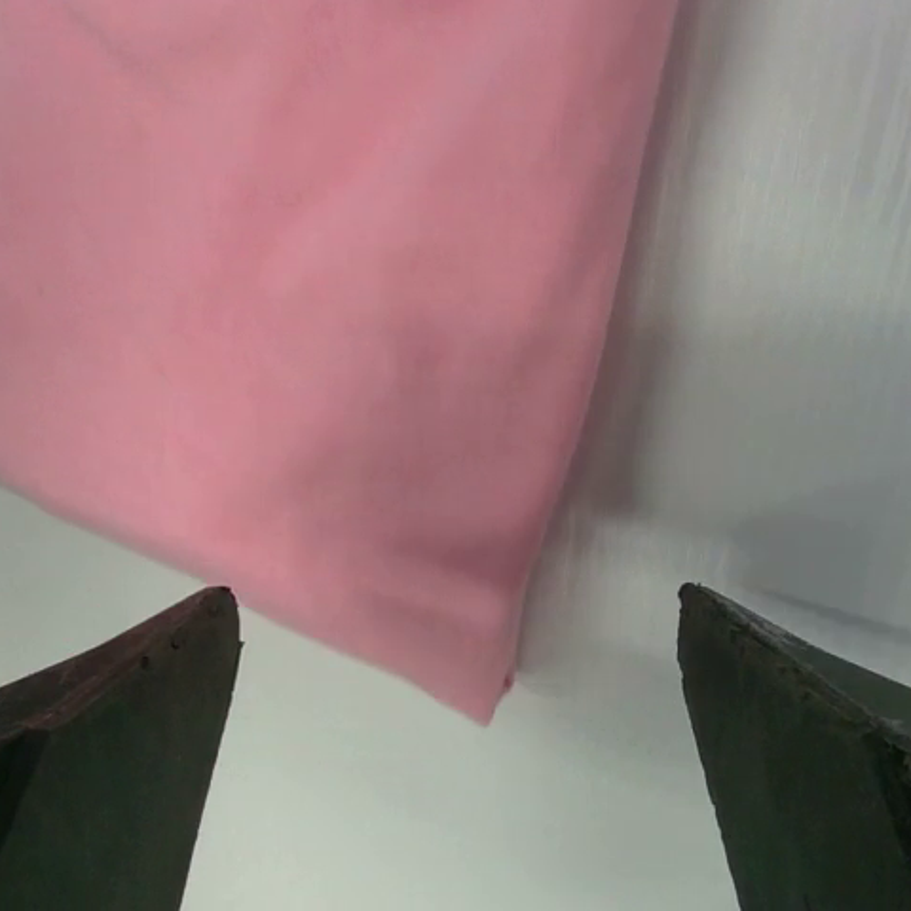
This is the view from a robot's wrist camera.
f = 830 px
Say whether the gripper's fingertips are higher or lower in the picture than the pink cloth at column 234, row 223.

lower

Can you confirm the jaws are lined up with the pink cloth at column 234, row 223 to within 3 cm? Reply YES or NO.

NO

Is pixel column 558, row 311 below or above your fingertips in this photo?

above

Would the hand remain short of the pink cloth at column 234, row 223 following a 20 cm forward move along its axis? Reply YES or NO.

NO

